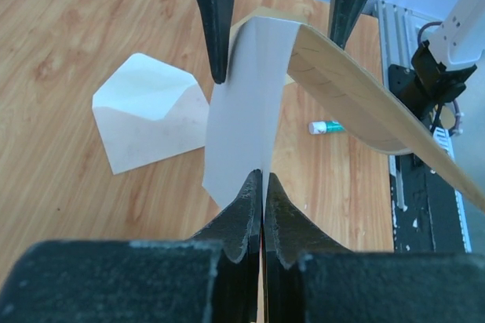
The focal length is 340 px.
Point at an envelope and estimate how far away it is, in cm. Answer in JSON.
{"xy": [150, 106], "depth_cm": 50.2}
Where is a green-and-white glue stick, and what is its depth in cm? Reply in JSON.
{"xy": [319, 127], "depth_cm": 54.3}
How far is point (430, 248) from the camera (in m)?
0.502
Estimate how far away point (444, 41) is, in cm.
48.5
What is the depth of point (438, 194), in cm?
55.3
